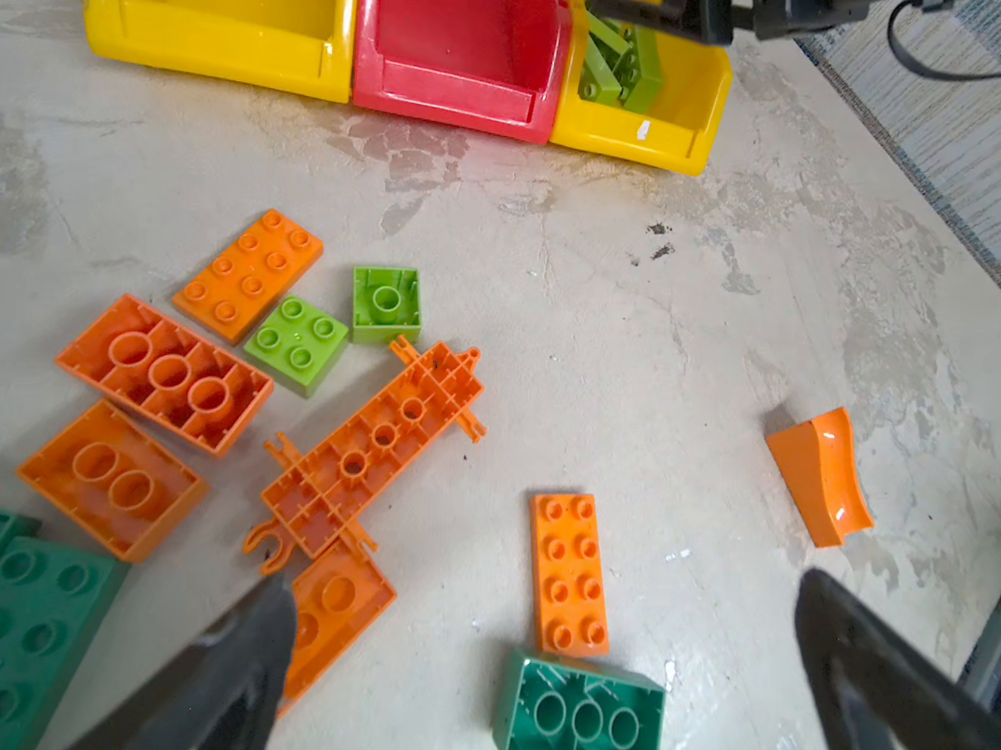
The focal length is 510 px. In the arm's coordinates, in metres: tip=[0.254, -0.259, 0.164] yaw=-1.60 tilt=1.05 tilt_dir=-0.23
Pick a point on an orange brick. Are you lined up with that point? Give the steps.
Orange brick: at (237, 288)
Going straight down, the gripper lands at: (420, 617)
Error right in the image ≈ -0.101 m
Error up in the image ≈ 0.126 m
Image right, in the arm's axes = (cos(yaw), sin(yaw)) = (cos(-1.60), sin(-1.60)) = (-0.029, -1.000)
Image up, in the arm's axes = (-sin(yaw), cos(yaw)) = (1.000, -0.029)
Move = error right · image right + error up · image up = -0.101 · (-0.029, -1.000) + 0.126 · (1.000, -0.029) = (0.129, 0.097) m
Goal = tip + move = (0.254, -0.259) + (0.129, 0.097) = (0.383, -0.162) m
Length of the move = √(0.129² + 0.097²) = 0.161 m
Lined up (within 0.02 m)? 0.161 ≥ 0.02, so no
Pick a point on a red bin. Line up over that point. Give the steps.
Red bin: at (464, 23)
Going straight down, the gripper lands at: (420, 617)
Error right in the image ≈ -0.012 m, after correcting for the viewing angle (in raw pixels, the point is right of the landing spot)
Error up in the image ≈ 0.371 m
Image right, in the arm's axes = (cos(yaw), sin(yaw)) = (cos(-1.60), sin(-1.60)) = (-0.029, -1.000)
Image up, in the arm's axes = (-sin(yaw), cos(yaw)) = (1.000, -0.029)
Move = error right · image right + error up · image up = -0.012 · (-0.029, -1.000) + 0.371 · (1.000, -0.029) = (0.371, 0.001) m
Goal = tip + move = (0.254, -0.259) + (0.371, 0.001) = (0.625, -0.258) m
Length of the move = √(0.371² + 0.001²) = 0.371 m
Already lined up (within 0.02 m)? 0.371 ≥ 0.02, so no
